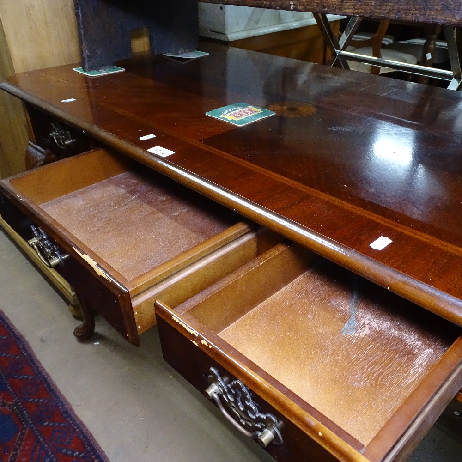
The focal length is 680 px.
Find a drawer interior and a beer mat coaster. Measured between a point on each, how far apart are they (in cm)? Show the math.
Drawer interior: pixel (127, 212), depth ~ 107.9 cm
Beer mat coaster: pixel (240, 113), depth ~ 109.5 cm
Difference across the image ~ 23.9 cm
Depth difference = 109.5 - 107.9 = 1.6 cm
Distance = sqrt(difference across the image**2 + depth difference**2) = sqrt(23.9**2 + 1.6**2) = 24.0 cm
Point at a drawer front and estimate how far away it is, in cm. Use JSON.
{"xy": [56, 134], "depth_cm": 121.9}
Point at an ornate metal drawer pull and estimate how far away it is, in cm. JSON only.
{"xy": [243, 410], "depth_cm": 77.5}
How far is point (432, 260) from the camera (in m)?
0.777
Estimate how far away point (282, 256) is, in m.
0.915
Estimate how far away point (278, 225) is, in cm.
84.0
